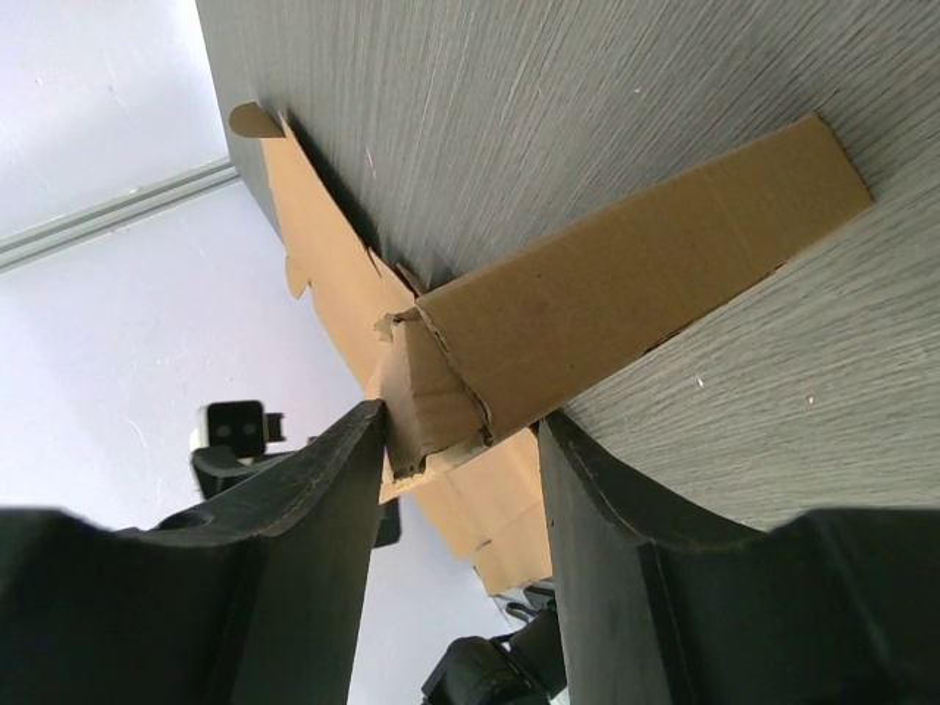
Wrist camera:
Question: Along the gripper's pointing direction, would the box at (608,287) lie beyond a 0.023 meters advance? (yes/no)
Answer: no

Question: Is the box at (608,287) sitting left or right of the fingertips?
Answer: From what I can see, right.

